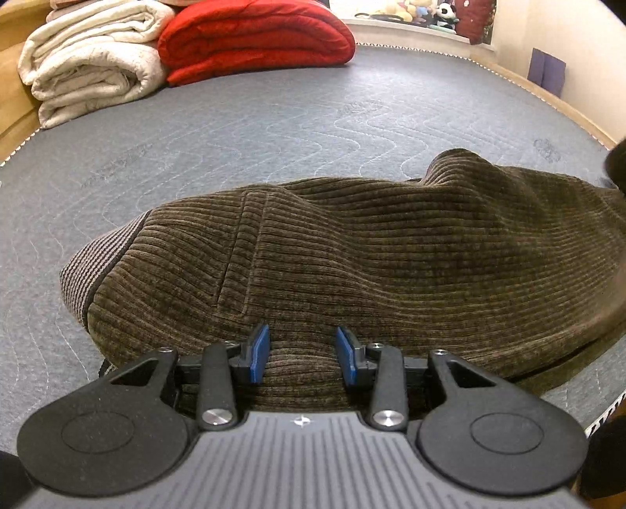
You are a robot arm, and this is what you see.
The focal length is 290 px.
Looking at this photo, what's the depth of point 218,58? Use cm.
64.8

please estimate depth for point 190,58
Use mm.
629

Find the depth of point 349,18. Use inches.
38.7

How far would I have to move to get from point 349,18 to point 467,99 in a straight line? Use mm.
844

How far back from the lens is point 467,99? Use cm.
58.0

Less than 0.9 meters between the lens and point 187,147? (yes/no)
yes

